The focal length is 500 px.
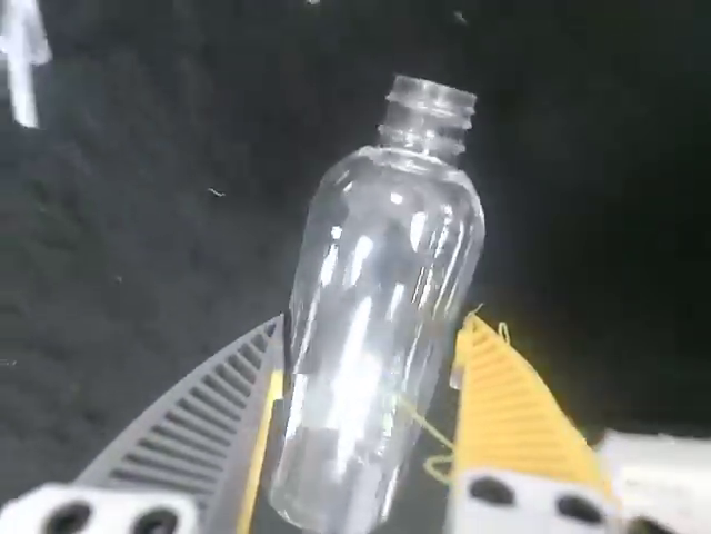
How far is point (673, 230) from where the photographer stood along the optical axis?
13.5 centimetres

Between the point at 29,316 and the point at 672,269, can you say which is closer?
the point at 672,269

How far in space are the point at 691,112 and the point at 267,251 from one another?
117 mm

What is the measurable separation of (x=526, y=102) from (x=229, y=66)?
0.253 feet

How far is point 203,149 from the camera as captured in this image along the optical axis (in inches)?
5.54

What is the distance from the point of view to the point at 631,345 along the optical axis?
0.147 metres

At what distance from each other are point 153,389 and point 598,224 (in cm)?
14.6

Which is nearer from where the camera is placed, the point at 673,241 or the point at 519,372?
the point at 519,372

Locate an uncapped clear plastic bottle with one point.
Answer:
(384, 268)

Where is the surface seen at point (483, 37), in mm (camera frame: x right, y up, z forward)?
(35, 55, 125)

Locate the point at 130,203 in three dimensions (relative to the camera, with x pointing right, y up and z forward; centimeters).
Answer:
(-6.2, 1.6, 14.8)

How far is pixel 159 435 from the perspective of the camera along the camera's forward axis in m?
0.089

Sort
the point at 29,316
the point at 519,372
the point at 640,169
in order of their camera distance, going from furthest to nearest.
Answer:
the point at 29,316 → the point at 640,169 → the point at 519,372

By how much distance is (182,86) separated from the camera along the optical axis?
0.445 feet

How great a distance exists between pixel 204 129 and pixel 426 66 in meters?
0.061

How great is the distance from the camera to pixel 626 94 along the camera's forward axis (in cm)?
12.6

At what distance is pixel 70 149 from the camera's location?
0.145 meters

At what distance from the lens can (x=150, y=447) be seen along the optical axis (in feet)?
0.281
